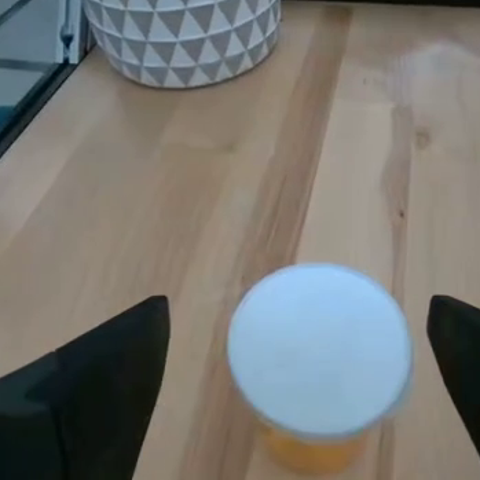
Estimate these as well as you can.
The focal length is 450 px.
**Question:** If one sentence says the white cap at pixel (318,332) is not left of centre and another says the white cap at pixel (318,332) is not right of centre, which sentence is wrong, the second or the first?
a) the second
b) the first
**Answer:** a)

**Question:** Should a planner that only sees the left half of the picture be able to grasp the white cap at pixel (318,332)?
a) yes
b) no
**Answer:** b)

